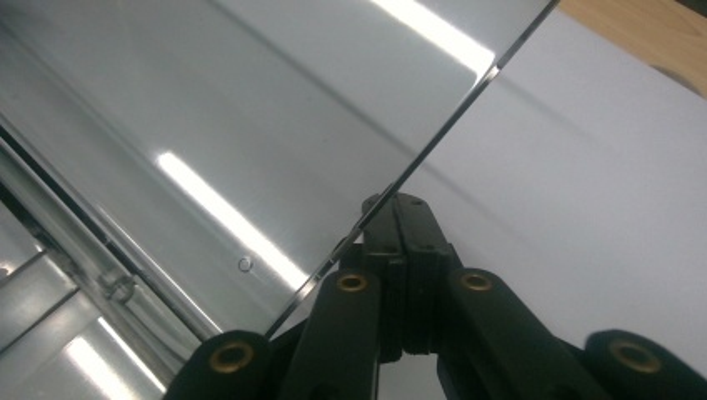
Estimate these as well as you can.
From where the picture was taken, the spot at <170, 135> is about 14 centimeters away.
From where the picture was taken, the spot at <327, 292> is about 7 centimeters away.
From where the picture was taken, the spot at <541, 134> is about 16 centimeters away.
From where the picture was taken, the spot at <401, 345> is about 8 centimeters away.
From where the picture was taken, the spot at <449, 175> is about 15 centimeters away.
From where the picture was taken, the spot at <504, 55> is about 18 centimeters away.
